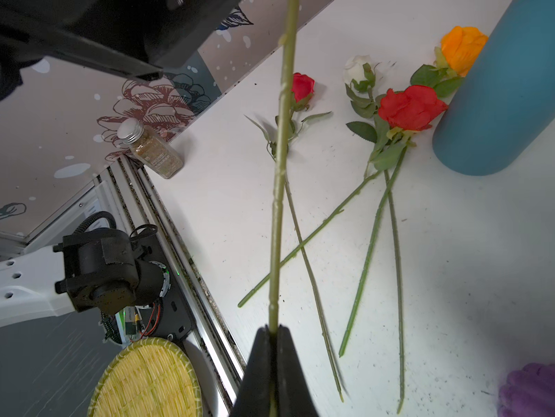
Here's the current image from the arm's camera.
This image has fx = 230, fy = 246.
Which object, the spot at pixel (142, 28) or the spot at pixel (244, 73), has more distance to the camera? Tell me briefly.
The spot at pixel (244, 73).
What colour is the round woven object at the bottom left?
Yellow
Distance of the spice jar at (152, 153) relative to the spot at pixel (412, 392)? Tell me briefly.
Around 49.5 centimetres, point to point.
What is the direct line distance between the spot at pixel (526, 234) and the spot at pixel (194, 291)? Tell me briefly.
Around 46.2 centimetres.
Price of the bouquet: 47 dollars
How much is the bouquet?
47 dollars
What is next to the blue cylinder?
Red and orange flowers
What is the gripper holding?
The gripper is holding a long green stem.
